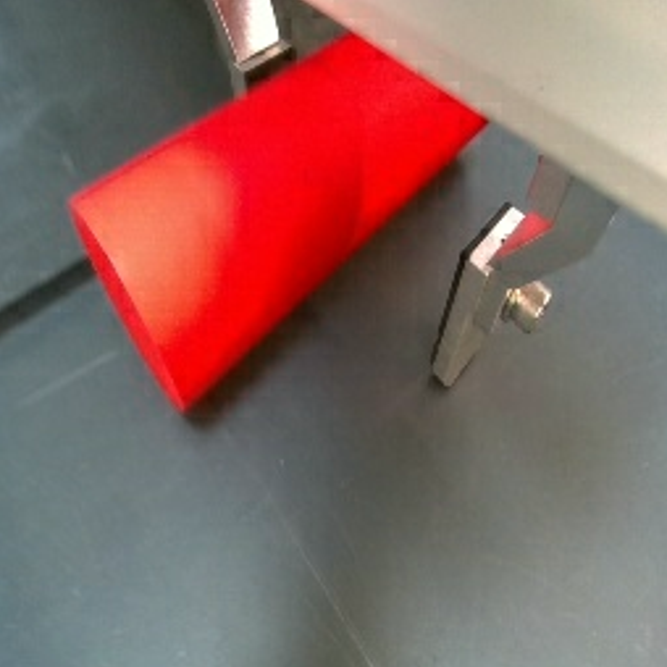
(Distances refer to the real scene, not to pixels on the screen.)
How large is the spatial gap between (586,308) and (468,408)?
0.191ft

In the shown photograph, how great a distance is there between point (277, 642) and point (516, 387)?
9.0 cm

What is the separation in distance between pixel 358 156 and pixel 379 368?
0.050 metres

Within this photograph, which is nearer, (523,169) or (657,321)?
(657,321)

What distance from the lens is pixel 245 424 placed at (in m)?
0.123

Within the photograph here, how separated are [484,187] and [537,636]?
12.9 centimetres

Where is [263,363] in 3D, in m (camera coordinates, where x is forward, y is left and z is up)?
(0.133, 0.023, -0.007)

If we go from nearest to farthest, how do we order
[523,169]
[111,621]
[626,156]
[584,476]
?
[626,156] → [111,621] → [584,476] → [523,169]

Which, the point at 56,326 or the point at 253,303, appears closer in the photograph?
the point at 253,303

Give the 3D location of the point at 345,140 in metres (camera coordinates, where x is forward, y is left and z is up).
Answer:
(0.119, -0.003, 0.042)

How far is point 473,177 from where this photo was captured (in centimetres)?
18.0

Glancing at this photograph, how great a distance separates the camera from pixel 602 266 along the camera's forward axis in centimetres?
15.8

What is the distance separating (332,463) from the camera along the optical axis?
118mm

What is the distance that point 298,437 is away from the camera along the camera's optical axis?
0.122m

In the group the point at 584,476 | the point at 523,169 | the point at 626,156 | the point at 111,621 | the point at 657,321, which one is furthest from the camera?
the point at 523,169

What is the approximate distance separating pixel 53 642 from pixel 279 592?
0.054 metres

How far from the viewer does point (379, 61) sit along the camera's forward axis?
5.03 inches

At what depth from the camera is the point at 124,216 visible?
97mm

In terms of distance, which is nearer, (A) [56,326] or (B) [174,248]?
(B) [174,248]

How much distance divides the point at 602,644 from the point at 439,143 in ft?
0.382

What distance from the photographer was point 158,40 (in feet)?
0.485

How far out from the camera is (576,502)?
0.115m

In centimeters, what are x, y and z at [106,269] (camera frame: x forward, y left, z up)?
(10.4, 5.8, 1.2)
